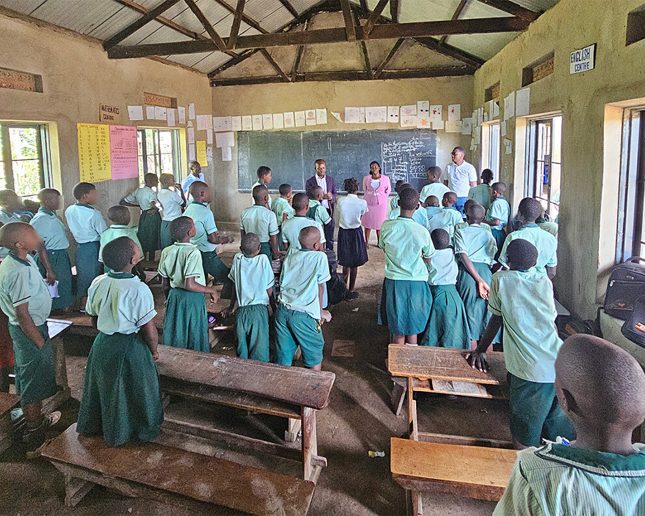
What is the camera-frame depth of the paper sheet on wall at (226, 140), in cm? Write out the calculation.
Edge pixels: (215, 139), (234, 139)
True size parallel to the image plane ~ 35.7 cm
Apparent size = 234 - 215 = 19 px
Focal length ~ 480 px
Distance from the camera = focal length * true size / apparent size = 480 * 35.7 / 19 = 901.9 cm
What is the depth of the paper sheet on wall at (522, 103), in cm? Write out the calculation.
Edge pixels: (523, 88), (522, 116)
True size parallel to the image plane ~ 28.5 cm
Apparent size = sqrt((523 - 522)**2 + (116 - 88)**2) = 28 px
Distance from the camera = focal length * true size / apparent size = 480 * 28.5 / 28 = 488.6 cm
